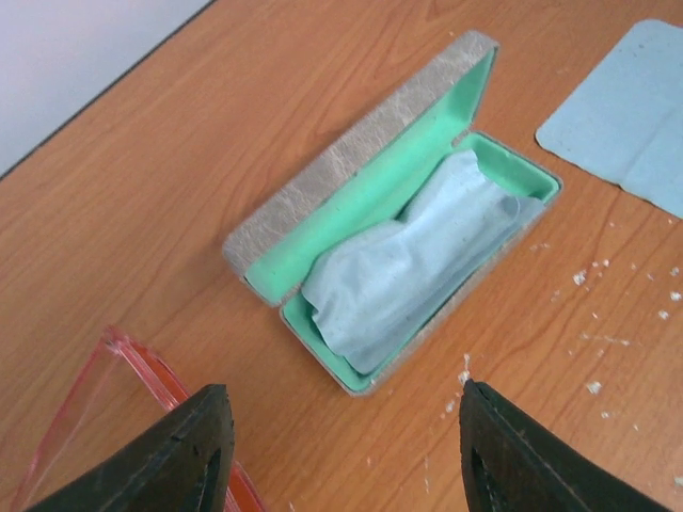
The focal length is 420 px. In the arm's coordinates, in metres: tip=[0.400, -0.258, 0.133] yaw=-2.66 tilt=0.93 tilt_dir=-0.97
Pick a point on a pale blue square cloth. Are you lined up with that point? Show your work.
Pale blue square cloth: pixel (630, 107)
Spot straight below the gripper: (383, 445)
Gap right in the image ≈ 0.164 m
Gap up in the image ≈ 0.192 m
Image right, in the arm's axes = (cos(yaw), sin(yaw)) = (cos(-2.66), sin(-2.66)) = (-0.886, -0.463)
Image up, in the arm's axes = (-sin(yaw), cos(yaw)) = (0.463, -0.886)
Move = gap right × image right + gap up × image up = 0.164 × (-0.886, -0.463) + 0.192 × (0.463, -0.886) = (-0.056, -0.246) m
Goal = tip + move = (0.400, -0.258) + (-0.056, -0.246) = (0.344, -0.504) m
Length of the move = √((-0.056)² + (-0.246)²) = 0.252 m
Lined up (within 0.02 m)? 0.252 ≥ 0.02, so no
